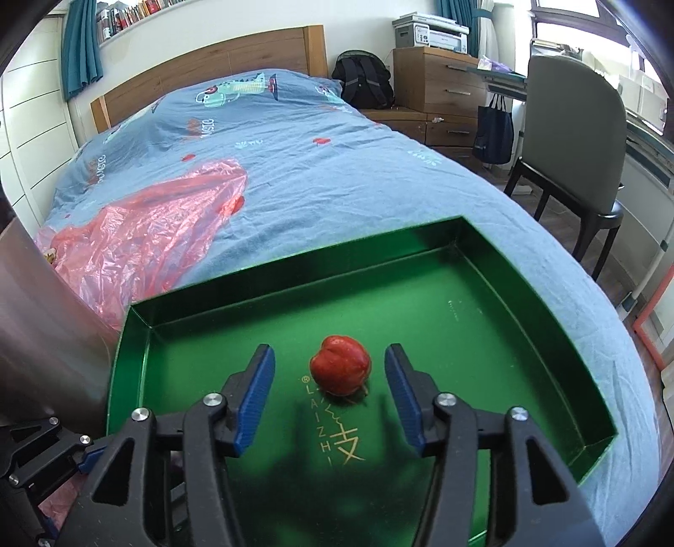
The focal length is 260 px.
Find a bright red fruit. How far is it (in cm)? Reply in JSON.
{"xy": [341, 364], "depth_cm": 12.8}
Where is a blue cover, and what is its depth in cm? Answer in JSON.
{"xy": [295, 168], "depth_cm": 38.9}
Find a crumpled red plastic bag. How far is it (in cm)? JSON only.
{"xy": [147, 227], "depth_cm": 29.9}
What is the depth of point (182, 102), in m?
0.772
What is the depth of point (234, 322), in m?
0.188
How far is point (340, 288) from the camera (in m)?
0.199
